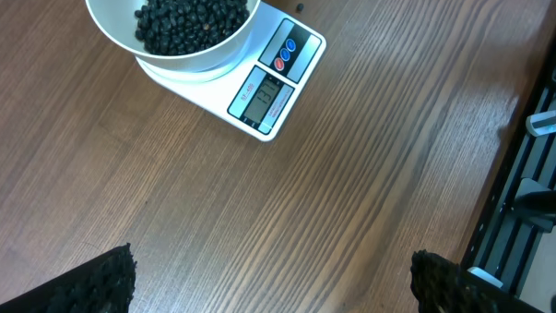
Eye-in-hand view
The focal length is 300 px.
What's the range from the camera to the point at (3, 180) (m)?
~0.336 m.
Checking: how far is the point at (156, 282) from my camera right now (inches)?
~12.7 in.
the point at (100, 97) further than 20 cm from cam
Yes.
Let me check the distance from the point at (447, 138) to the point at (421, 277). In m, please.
~0.323 m.
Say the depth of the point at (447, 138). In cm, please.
~36.7 cm.
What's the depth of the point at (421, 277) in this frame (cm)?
~9.5 cm.
